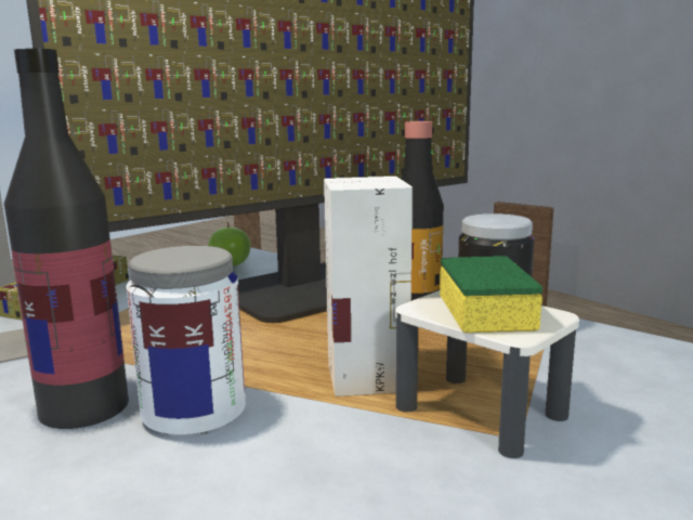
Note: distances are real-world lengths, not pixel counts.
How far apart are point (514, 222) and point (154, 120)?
0.41 meters

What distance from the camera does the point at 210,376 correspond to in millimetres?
478

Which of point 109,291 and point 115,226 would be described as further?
point 115,226

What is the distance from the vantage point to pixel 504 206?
9.200 feet

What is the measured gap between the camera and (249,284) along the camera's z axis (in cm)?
85.4

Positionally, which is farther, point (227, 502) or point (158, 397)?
point (158, 397)

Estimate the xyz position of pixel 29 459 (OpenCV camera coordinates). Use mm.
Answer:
(-241, 152, 459)

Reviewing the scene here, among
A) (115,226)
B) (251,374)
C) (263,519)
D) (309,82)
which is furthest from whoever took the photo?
(309,82)

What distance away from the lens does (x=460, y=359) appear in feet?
1.87

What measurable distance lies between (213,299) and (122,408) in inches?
5.99

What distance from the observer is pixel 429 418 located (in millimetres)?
513

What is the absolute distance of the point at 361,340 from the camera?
54.0 centimetres

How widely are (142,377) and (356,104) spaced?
0.50m

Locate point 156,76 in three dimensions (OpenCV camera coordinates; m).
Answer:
(-0.208, -0.201, 0.665)

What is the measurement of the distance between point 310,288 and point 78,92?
1.224 ft

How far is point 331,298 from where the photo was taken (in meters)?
0.54

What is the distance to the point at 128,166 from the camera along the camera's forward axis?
26.23 inches
